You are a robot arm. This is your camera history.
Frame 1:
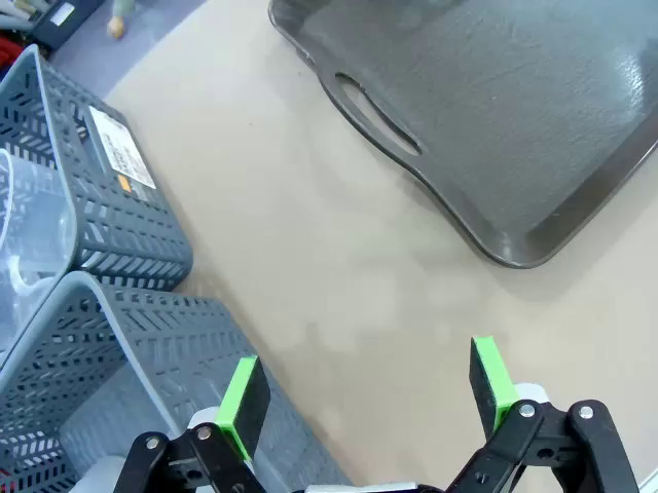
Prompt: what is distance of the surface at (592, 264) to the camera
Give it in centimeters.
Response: Estimated at 21.2 centimetres.

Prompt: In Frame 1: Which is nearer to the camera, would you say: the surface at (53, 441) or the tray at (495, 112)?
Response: The tray at (495, 112), I think.

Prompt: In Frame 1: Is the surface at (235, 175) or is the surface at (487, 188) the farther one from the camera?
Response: The surface at (235, 175), it's more distant.

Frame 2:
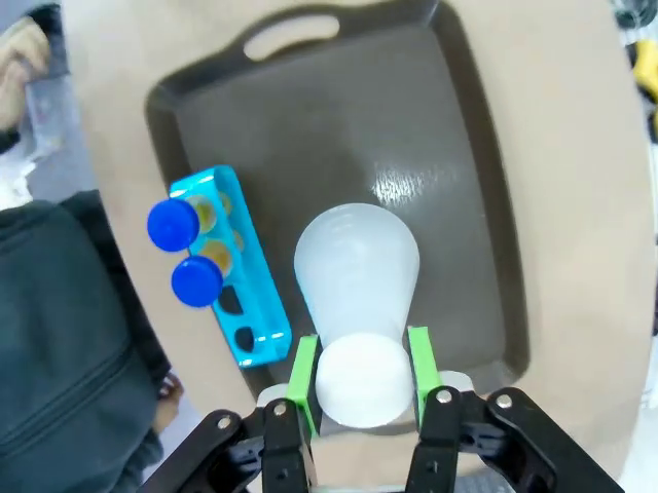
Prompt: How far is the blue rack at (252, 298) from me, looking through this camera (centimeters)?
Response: 30.2 centimetres or so.

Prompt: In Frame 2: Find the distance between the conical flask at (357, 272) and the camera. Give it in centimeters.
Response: The depth is 18.2 centimetres.

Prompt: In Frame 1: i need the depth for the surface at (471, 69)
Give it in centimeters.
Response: Around 23.9 centimetres.

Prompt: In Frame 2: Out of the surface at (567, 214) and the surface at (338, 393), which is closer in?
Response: The surface at (338, 393).

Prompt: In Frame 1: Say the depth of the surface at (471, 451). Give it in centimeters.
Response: 22.0 centimetres, roughly.

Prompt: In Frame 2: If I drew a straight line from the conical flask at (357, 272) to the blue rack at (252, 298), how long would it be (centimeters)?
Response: Looks like 14.6 centimetres.

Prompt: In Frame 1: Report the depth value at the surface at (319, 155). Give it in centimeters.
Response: Approximately 26.4 centimetres.

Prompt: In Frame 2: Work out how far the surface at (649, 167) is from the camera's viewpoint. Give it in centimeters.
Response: 31.0 centimetres or so.

